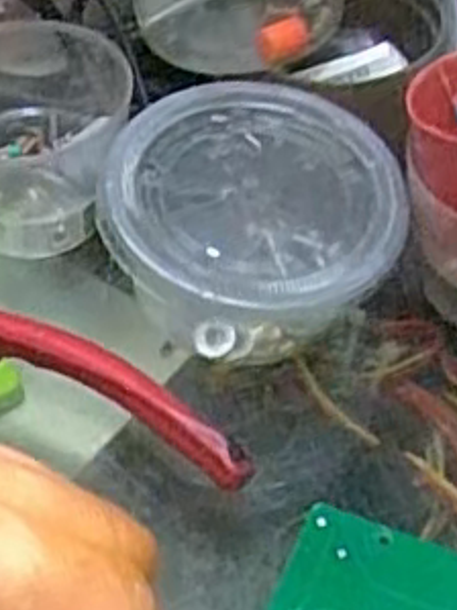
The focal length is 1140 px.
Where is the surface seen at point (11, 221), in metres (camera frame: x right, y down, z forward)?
(-0.064, -0.025, 0.332)

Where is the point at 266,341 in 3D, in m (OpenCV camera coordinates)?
(0.010, 0.010, 0.312)

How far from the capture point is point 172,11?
33.9cm

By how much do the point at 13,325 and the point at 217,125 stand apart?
0.079 m

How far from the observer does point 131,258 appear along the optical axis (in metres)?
0.289

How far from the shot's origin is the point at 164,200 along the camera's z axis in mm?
301

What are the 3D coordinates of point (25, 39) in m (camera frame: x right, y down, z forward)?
(-0.062, -0.081, 0.344)

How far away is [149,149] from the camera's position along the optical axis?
307 millimetres

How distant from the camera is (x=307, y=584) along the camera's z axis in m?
0.255

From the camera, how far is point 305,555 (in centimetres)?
26.0

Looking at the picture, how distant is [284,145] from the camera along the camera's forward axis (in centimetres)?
31.4

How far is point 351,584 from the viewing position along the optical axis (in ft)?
0.839

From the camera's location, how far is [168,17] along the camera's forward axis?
1.110 ft
